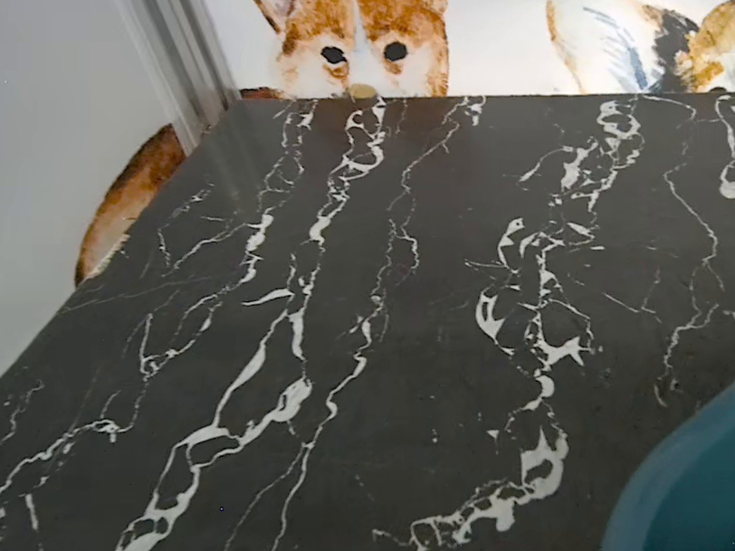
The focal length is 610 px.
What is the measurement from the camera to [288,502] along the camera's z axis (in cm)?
22.5

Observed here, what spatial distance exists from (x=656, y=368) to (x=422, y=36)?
296 millimetres

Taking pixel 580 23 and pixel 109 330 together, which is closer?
pixel 109 330

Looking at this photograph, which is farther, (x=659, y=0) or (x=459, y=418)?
(x=659, y=0)

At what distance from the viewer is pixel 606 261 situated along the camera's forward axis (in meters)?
0.268

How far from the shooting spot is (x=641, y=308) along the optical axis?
243mm

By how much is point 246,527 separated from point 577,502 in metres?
0.114

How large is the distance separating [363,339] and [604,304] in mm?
107

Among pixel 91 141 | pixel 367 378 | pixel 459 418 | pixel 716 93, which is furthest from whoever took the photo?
pixel 91 141

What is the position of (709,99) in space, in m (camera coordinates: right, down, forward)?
(0.211, -0.103, 0.345)

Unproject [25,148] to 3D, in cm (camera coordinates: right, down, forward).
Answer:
(-18.0, -6.4, 39.1)

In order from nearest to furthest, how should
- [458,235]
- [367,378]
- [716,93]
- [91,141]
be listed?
[367,378] → [458,235] → [716,93] → [91,141]

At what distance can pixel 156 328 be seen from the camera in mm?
311

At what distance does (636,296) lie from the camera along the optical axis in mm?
248

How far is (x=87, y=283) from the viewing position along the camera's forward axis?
0.351 metres

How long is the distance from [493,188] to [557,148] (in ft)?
0.165

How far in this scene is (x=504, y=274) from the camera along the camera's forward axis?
27.9 cm

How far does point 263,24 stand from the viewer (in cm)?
46.9

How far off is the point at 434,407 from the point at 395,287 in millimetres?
72

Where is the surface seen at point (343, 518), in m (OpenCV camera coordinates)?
(-0.007, 0.079, 0.213)

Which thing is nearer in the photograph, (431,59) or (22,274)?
(22,274)

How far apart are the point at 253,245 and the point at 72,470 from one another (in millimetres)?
129

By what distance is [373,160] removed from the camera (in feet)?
1.237
